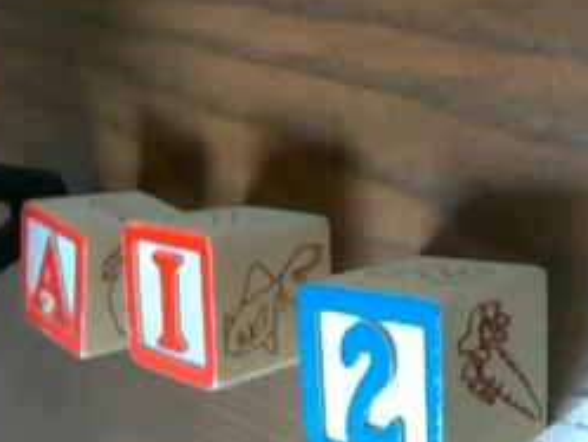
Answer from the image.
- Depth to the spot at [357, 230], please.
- approx. 6.1 inches
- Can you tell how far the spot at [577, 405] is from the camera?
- approx. 4.8 inches
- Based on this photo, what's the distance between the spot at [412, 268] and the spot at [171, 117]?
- approx. 3.7 inches
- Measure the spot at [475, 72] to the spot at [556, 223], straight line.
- approx. 1.2 inches
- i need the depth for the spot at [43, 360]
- approx. 10.6 inches
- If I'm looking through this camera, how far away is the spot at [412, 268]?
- approx. 5.1 inches
